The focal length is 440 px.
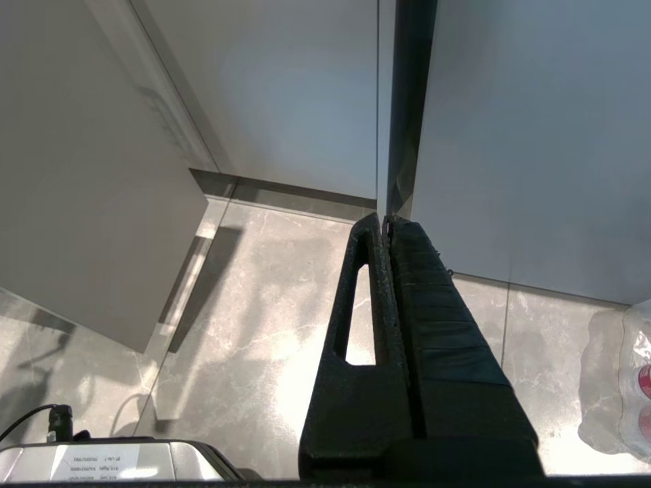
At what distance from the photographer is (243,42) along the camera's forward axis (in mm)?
569

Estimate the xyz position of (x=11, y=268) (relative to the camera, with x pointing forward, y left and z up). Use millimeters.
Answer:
(463, 323, -25)

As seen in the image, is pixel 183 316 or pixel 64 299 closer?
pixel 64 299

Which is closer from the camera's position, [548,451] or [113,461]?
[113,461]

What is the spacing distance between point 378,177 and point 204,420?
52.6 cm

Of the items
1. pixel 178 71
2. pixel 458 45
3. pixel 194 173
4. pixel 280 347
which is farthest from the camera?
pixel 194 173

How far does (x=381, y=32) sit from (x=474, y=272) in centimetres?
47.5

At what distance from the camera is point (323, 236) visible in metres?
0.90

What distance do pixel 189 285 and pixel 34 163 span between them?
0.45m

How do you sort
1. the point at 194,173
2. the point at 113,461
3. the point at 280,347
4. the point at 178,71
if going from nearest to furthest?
the point at 113,461 < the point at 178,71 < the point at 280,347 < the point at 194,173

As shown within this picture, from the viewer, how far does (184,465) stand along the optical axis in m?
0.51

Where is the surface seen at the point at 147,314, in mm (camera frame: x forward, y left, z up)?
(726, 289, -114)

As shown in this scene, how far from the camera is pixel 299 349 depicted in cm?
81.0

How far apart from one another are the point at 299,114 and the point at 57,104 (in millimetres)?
312

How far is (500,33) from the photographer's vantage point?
379mm

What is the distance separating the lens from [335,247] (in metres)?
0.89

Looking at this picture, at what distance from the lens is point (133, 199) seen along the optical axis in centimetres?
63.7

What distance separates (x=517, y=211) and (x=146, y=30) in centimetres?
57.0

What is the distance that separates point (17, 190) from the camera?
0.46m

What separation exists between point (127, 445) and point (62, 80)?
418 mm

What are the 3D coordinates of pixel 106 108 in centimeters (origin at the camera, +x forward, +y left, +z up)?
(55.4, 27.2, 16.9)

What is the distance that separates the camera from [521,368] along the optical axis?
0.77 meters

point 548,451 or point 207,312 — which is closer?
point 548,451
